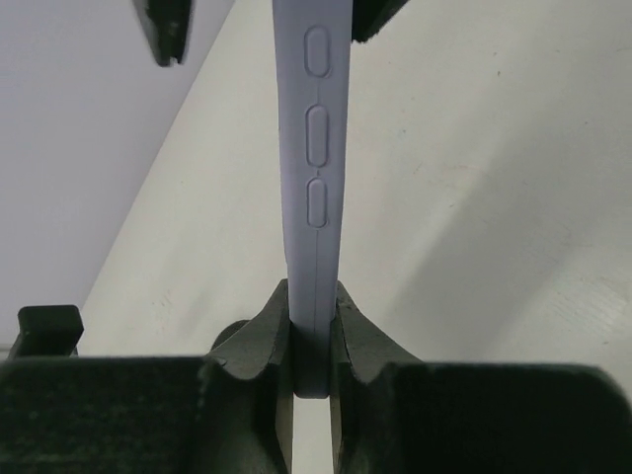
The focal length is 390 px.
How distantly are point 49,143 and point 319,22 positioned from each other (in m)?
0.616

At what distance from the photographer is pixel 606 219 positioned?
0.695 ft

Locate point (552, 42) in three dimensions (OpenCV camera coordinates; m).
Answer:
(0.152, -0.130, 0.249)

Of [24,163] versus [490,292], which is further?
[24,163]

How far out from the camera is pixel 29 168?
0.548 metres

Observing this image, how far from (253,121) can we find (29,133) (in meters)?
0.323

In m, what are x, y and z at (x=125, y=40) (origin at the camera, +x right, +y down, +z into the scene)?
(-0.261, -0.275, 0.520)

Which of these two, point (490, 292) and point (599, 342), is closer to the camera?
point (599, 342)

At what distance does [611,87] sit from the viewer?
0.729 feet

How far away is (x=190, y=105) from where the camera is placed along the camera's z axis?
58.6cm

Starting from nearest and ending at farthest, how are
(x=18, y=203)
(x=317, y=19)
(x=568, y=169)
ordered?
(x=317, y=19) < (x=568, y=169) < (x=18, y=203)

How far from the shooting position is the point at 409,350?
274 mm

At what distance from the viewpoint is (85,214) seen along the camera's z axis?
0.632 m

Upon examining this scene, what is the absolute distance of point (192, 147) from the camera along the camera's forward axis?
1.816 feet

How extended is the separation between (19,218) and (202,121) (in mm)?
321

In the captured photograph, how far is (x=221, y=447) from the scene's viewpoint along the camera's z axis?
0.150ft

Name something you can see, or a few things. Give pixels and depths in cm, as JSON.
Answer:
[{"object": "phone", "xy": [314, 197], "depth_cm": 8.6}]

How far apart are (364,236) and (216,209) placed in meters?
0.230
